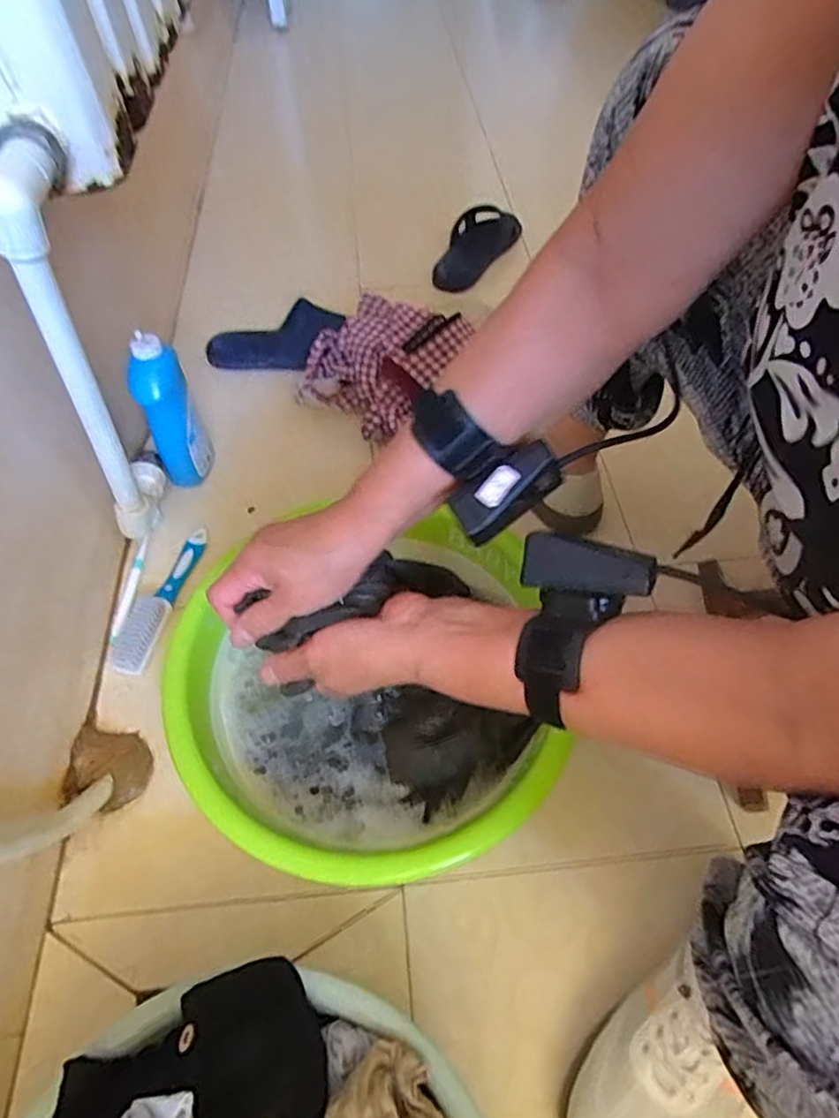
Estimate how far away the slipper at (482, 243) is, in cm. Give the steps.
Edge pixels: (509, 212), (434, 288)
Real span across the line of sight ≈ 18.4 cm
Span in pixels = sqrt((509 - 434)^2 + (288 - 212)^2) = 107 px
Focal length ≈ 630 px
Depth = focal length * real span / span in pixels = 630 * 18.4 / 107 = 108.3 cm
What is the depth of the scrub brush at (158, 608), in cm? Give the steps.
Edge pixels: (201, 530), (127, 675)
Real span across the line of sight ≈ 18.2 cm
Span in pixels = sqrt((201 - 127)^2 + (675 - 530)^2) = 163 px
Depth = focal length * real span / span in pixels = 630 * 18.2 / 163 = 70.3 cm
